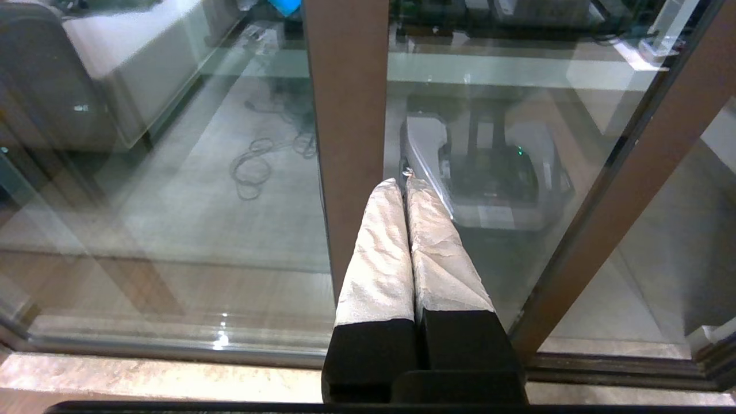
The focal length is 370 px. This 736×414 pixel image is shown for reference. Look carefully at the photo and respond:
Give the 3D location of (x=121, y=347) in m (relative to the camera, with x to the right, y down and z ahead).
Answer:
(-0.759, 0.415, 1.141)

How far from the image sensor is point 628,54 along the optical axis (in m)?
0.459

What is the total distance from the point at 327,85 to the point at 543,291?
0.687 meters

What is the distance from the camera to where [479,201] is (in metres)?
0.671

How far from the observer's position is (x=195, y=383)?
3.637ft

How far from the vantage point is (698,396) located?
3.213ft

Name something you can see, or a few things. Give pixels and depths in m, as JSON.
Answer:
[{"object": "stone threshold", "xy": [144, 372], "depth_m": 1.127}, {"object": "stile", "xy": [627, 173], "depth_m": 0.577}]

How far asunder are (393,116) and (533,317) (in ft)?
2.196

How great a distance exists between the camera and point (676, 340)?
3.679 ft

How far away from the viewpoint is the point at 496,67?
0.479 metres

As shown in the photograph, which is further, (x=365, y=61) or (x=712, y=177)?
(x=712, y=177)

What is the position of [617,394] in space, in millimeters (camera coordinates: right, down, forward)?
(673, 491, 1000)

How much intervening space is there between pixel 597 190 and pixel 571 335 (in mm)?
713

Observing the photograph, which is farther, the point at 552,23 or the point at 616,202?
the point at 616,202

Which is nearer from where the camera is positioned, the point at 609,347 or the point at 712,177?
the point at 712,177

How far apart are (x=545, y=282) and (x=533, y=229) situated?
17.1 cm

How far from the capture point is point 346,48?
0.388 m

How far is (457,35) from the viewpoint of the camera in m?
0.444
